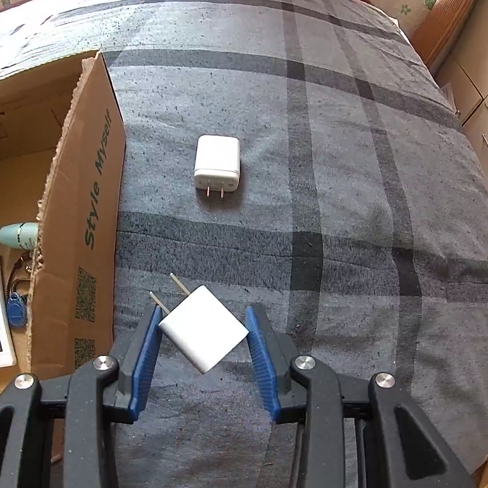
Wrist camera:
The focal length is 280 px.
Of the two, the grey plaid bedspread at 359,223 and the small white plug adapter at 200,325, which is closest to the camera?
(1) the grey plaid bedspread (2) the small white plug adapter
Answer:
(2) the small white plug adapter
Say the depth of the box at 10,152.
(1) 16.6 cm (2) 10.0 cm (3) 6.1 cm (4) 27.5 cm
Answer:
(4) 27.5 cm
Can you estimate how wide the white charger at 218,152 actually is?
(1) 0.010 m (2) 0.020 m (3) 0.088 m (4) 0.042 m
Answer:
(4) 0.042 m
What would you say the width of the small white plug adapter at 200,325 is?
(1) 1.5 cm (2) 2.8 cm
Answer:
(2) 2.8 cm
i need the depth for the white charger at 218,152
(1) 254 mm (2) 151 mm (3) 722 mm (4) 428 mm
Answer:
(1) 254 mm
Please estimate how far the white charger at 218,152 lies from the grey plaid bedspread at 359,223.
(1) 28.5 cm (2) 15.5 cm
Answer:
(2) 15.5 cm
